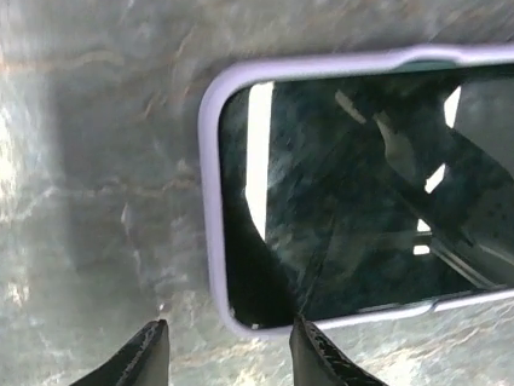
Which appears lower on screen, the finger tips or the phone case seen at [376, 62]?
The finger tips.
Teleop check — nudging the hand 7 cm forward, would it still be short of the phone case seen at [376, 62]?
No.
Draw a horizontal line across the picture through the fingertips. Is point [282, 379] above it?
No.
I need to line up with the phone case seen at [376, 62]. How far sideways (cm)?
right: 3.7
